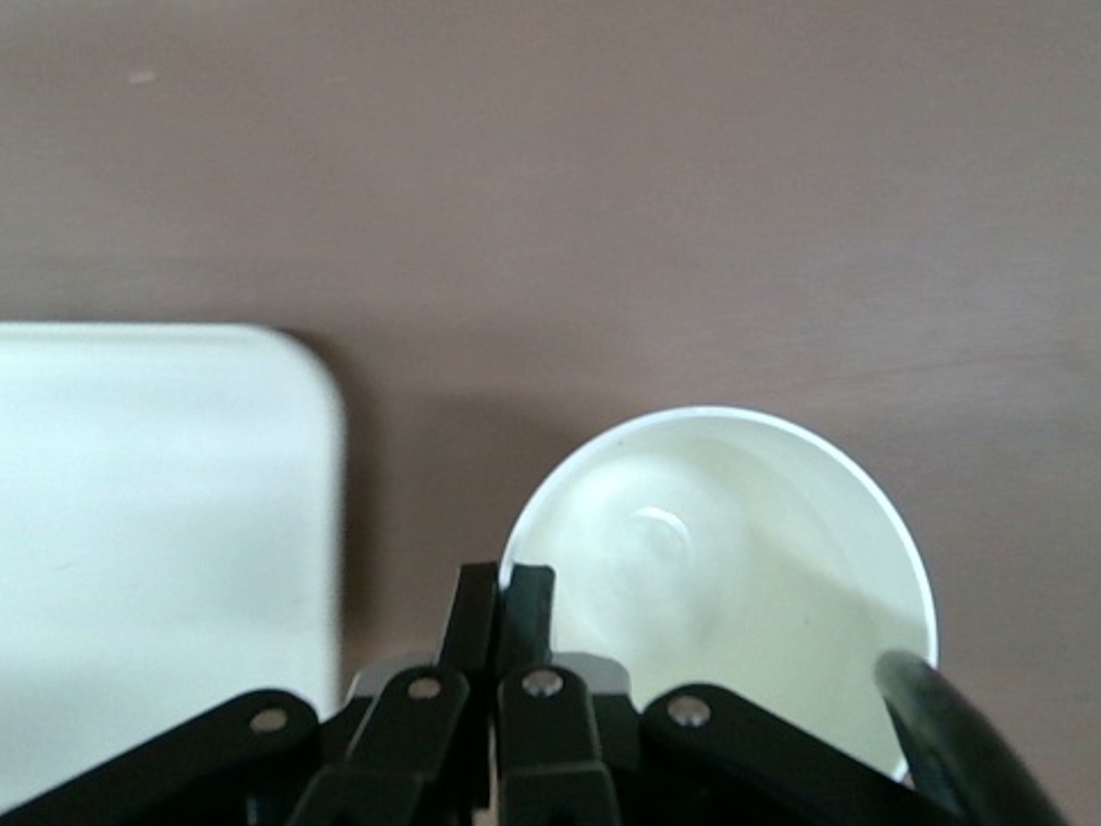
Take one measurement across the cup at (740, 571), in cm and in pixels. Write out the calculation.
Actual size ≈ 7.5 cm
Edges: (523, 511), (935, 625)
Size in the image = √((935 - 523)² + (625 - 511)²) = 427 px
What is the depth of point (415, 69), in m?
0.287
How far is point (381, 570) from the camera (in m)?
0.275
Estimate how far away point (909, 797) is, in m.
0.093
